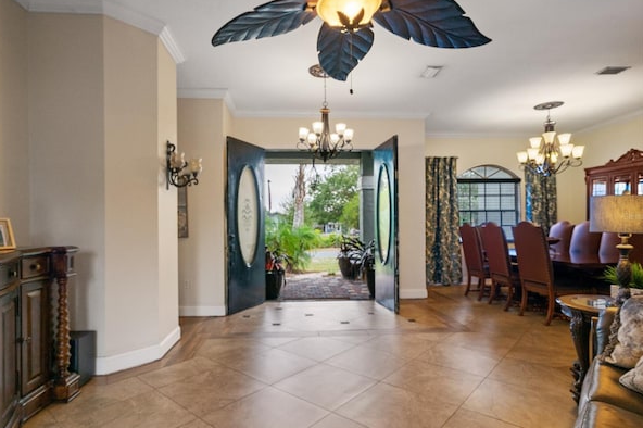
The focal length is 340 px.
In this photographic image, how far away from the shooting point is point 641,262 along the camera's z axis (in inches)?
180

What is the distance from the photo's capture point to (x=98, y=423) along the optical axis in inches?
80.5

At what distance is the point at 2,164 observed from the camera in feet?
7.67

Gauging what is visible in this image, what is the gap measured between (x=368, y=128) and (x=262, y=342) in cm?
353

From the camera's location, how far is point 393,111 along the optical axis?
17.2 feet

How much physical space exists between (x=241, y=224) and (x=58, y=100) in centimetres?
250

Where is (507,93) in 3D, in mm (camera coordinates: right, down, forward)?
(2461, -1585, 4611)

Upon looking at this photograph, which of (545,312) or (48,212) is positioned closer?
(48,212)

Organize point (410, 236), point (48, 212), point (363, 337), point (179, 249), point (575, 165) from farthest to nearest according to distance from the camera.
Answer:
point (575, 165), point (410, 236), point (179, 249), point (363, 337), point (48, 212)

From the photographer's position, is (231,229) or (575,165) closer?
(231,229)

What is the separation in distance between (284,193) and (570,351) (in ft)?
24.7

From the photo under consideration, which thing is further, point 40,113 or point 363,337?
point 363,337

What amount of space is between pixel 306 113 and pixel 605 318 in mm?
4324

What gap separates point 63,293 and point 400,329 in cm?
312

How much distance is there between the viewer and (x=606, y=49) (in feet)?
11.2

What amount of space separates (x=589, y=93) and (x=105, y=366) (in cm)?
628

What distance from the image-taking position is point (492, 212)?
22.6 feet

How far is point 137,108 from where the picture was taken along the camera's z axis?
2828 millimetres

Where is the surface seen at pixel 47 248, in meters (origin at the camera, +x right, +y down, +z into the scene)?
(-1.82, 0.23, 2.25)

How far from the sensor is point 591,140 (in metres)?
6.44

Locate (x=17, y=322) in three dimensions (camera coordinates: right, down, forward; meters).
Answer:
(-1.81, 0.65, 2.02)

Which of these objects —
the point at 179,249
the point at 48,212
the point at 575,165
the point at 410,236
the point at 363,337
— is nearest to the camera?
the point at 48,212

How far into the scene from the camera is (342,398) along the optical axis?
2337mm
